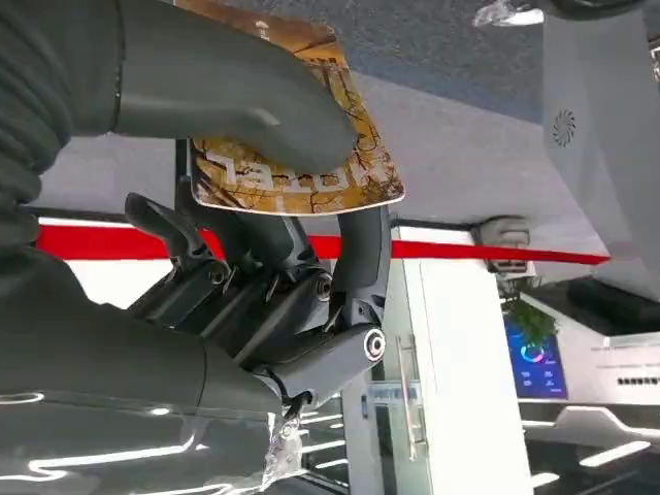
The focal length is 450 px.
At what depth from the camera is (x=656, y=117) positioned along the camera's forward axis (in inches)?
39.57

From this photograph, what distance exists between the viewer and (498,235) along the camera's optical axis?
3.37 meters

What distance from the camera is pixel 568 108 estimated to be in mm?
1072

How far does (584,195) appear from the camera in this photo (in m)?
1.04

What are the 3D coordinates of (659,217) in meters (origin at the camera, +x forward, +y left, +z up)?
(0.917, -0.700, 0.065)

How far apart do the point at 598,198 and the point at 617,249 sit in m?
0.12

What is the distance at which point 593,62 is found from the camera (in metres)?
1.03

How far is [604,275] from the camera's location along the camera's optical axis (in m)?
0.99

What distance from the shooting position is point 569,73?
3.479 ft

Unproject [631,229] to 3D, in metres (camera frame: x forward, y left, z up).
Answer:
(0.904, -0.630, 0.038)

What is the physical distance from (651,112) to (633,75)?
10.3 centimetres

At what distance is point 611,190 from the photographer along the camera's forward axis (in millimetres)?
946

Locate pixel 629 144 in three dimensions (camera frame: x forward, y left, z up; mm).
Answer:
(974, -673, 231)

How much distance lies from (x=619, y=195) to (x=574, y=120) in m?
0.23

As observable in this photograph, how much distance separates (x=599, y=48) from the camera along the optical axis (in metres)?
1.04

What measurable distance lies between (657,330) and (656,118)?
1.737 feet
